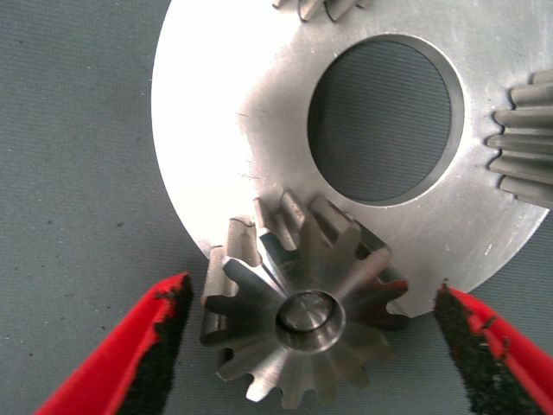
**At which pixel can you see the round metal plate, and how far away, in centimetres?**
(225, 130), 9.5 centimetres

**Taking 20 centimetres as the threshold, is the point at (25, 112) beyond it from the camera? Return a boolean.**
False

